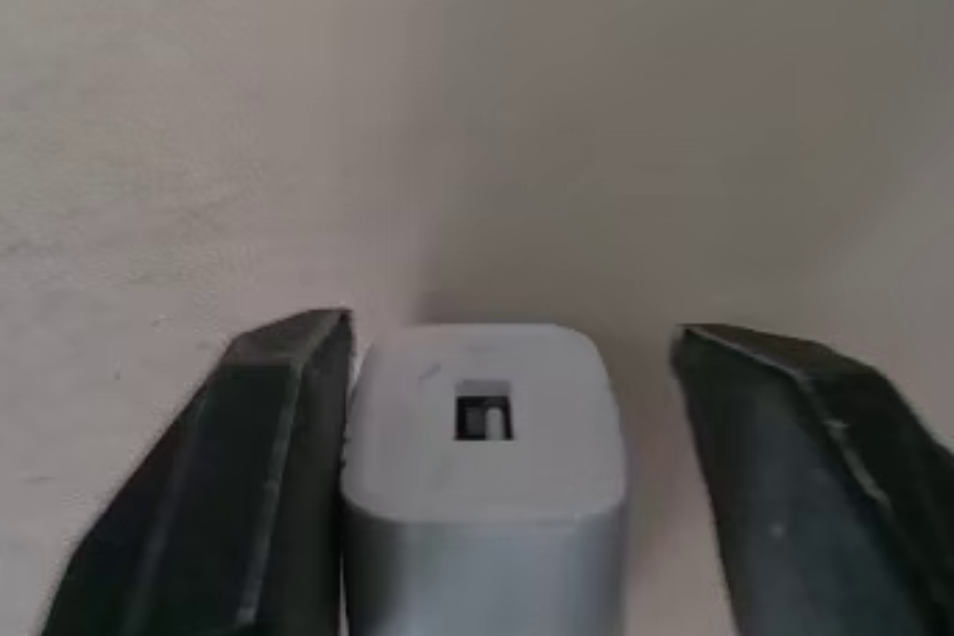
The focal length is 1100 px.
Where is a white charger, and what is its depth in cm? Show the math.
Position in the image: (486, 453)
Endpoints: (347, 602), (620, 602)
Apparent size = 620 - 347 = 273 px
Real size ≈ 2.1 cm
Distance from the camera = focal length × real size / apparent size = 1100 × 2.1 / 273 = 8.5 cm
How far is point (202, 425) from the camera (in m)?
0.075
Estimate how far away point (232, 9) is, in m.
0.108
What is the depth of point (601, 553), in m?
0.082
